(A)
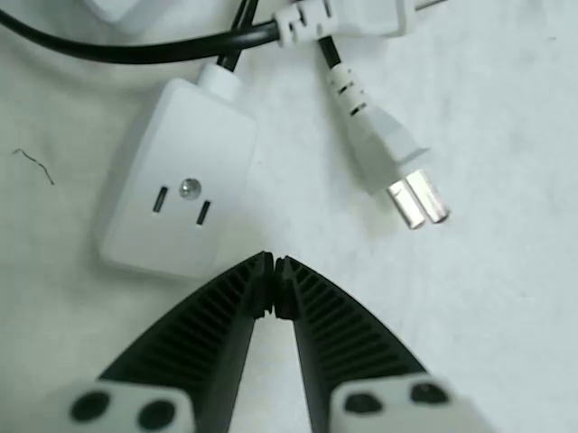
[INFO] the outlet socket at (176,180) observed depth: 0.102 metres
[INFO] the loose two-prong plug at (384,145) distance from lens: 0.111 metres
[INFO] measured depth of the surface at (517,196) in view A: 0.138 metres
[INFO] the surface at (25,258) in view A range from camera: 0.126 metres
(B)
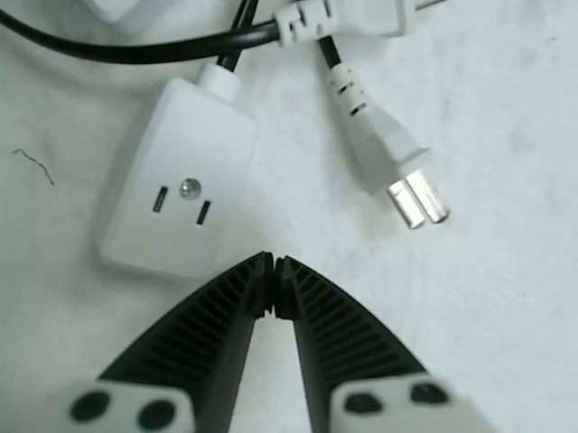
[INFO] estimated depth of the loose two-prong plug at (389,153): 0.110 metres
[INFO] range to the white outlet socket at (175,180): 0.102 metres
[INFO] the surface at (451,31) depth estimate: 0.129 metres
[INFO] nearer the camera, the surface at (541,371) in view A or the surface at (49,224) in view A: The surface at (49,224) in view A
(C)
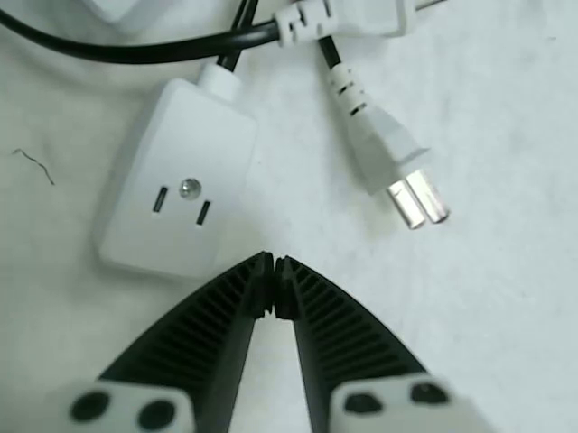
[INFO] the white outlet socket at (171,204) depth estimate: 0.103 metres
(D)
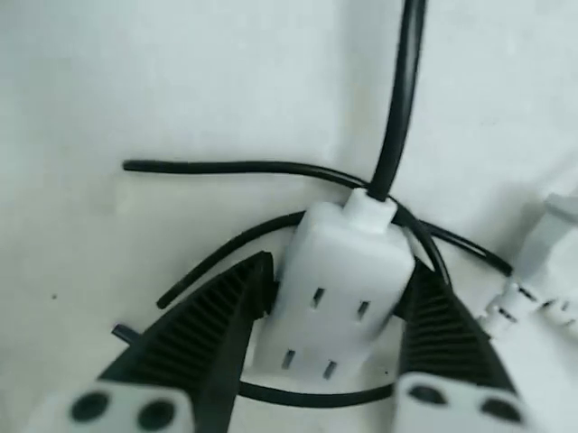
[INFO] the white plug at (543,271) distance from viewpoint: 0.114 metres
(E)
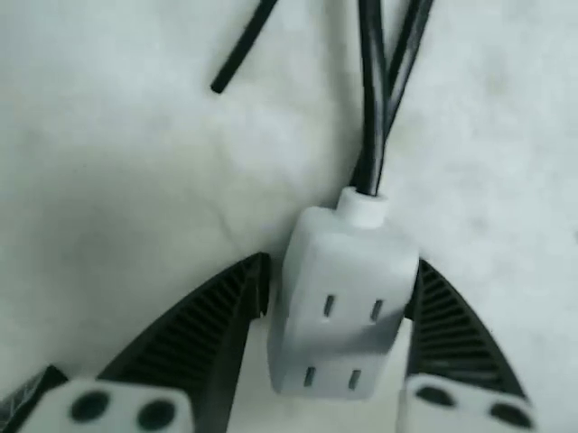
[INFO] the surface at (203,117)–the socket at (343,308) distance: 0.066 metres
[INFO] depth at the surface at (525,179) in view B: 0.137 metres
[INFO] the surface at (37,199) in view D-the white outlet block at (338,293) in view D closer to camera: The white outlet block at (338,293) in view D
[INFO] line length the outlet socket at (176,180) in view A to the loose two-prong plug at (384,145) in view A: 0.056 metres
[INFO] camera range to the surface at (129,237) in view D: 0.131 metres
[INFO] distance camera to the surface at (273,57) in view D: 0.109 metres
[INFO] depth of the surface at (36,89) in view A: 0.120 metres
